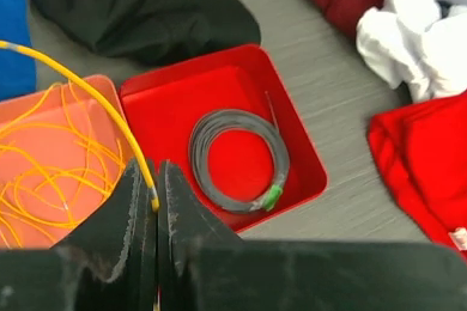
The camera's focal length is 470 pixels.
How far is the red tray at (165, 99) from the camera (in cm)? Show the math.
Physical size: about 19.6 cm
Edges: (185, 61), (263, 220)
Size in the image = sqrt((263 - 185)^2 + (220 - 61)^2) = 177 px
Depth = focal length * physical size / size in the image = 470 * 19.6 / 177 = 52.0 cm
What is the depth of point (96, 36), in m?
0.470
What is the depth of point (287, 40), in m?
0.620
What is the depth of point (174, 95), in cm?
54.7
